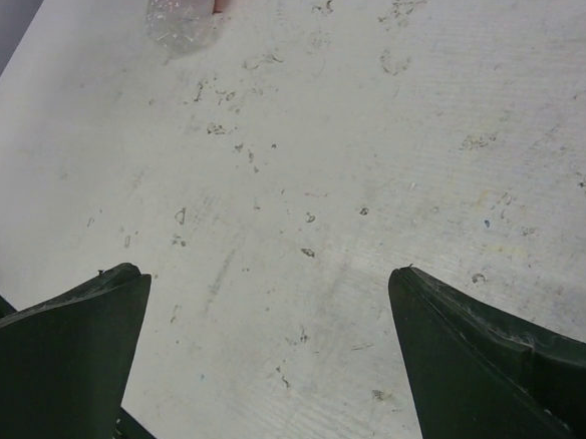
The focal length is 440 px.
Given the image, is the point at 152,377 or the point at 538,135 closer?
the point at 538,135

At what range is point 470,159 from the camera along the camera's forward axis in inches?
10.19

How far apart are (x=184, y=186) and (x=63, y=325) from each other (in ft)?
0.91

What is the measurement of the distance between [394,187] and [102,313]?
0.20 m

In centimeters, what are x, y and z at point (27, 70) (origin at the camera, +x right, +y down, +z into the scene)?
(-36.6, -20.5, 58.1)

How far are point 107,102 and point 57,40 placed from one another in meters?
0.20

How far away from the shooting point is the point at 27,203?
0.47m

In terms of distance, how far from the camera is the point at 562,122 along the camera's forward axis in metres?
0.24

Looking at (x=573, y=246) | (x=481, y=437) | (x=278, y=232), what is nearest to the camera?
(x=481, y=437)

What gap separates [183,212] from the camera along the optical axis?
0.35m

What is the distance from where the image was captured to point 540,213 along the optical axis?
231mm

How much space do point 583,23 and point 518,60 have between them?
0.04m

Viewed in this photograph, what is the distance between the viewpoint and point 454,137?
268mm

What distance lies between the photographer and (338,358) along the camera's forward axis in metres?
0.25

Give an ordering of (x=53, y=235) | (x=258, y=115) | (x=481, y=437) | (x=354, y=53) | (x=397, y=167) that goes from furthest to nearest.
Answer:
(x=53, y=235)
(x=258, y=115)
(x=354, y=53)
(x=397, y=167)
(x=481, y=437)

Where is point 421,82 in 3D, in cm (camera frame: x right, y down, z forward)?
(8.5, -9.1, 29.1)

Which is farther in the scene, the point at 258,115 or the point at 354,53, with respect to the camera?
the point at 258,115

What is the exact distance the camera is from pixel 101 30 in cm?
52.0

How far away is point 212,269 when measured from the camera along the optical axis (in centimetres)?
31.8

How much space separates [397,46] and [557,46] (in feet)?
0.32

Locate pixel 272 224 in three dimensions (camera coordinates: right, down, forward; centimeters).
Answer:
(-1.5, 0.3, 30.7)

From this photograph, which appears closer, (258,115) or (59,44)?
(258,115)

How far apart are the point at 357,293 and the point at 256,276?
74mm
